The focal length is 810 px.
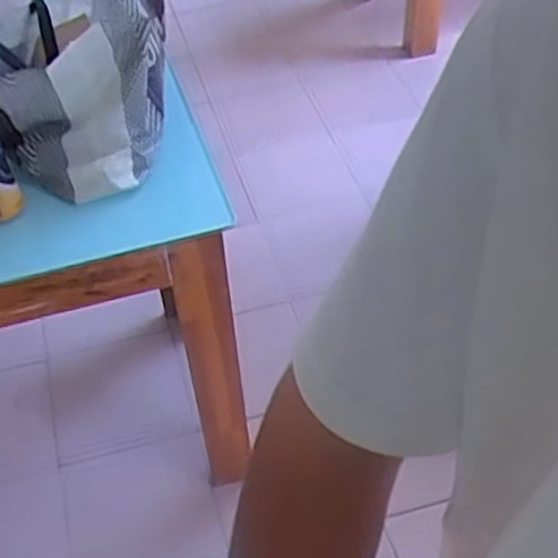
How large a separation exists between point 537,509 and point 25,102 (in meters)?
1.004

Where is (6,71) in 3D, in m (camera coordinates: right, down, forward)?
(-0.363, -0.276, 1.065)

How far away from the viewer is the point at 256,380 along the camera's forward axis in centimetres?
200.5

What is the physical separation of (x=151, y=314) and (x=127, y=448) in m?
0.390

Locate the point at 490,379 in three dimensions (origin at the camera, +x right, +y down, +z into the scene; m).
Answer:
(0.072, 0.034, 0.279)

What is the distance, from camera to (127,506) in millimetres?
1704

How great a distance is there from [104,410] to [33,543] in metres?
0.318

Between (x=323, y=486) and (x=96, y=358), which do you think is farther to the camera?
(x=96, y=358)

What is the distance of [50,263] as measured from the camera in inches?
49.20

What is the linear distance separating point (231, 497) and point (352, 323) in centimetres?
150.3

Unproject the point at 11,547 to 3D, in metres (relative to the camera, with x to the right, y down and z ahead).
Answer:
(-0.566, 0.569, 1.668)

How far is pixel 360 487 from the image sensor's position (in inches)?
15.73

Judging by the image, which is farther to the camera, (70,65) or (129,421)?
(129,421)

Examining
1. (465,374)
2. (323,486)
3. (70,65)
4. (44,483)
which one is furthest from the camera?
(44,483)

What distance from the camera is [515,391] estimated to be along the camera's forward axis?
272 millimetres

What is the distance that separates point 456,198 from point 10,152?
1.047m

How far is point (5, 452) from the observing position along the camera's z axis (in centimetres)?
175.0

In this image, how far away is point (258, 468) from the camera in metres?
0.394

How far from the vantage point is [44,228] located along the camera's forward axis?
47.38 inches

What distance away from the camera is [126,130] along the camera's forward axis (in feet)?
3.880

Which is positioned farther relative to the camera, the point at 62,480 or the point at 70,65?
the point at 62,480

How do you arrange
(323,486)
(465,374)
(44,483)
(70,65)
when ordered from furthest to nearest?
(44,483) → (70,65) → (323,486) → (465,374)

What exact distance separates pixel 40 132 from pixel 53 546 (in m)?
0.951
